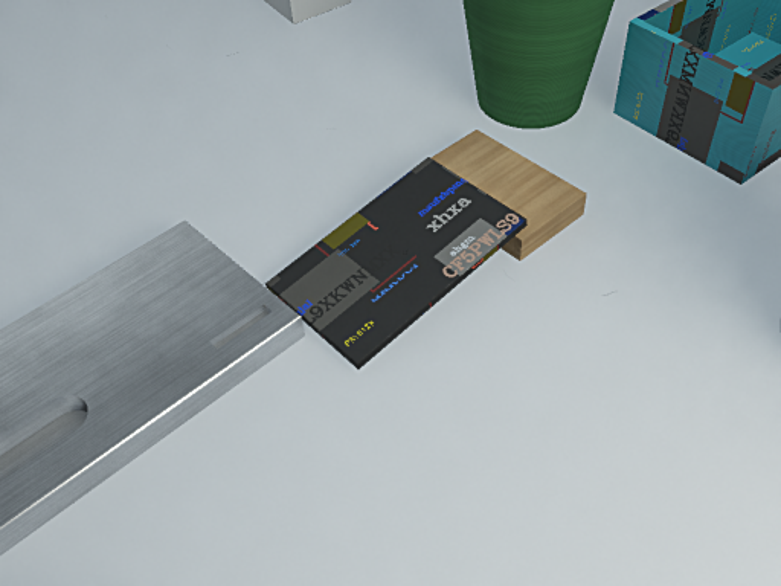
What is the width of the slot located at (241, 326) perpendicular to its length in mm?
6
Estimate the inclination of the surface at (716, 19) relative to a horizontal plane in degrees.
90
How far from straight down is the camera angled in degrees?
43
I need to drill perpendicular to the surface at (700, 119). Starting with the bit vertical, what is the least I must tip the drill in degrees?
90
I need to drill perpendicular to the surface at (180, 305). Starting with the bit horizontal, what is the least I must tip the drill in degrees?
90
